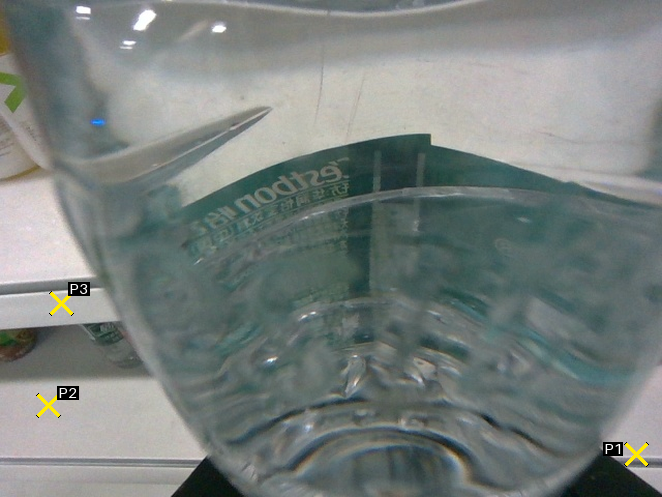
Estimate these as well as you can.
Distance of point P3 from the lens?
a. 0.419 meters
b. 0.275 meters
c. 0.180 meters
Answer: b
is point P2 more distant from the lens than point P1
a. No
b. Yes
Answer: b
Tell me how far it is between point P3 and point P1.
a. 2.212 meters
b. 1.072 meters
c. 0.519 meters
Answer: c
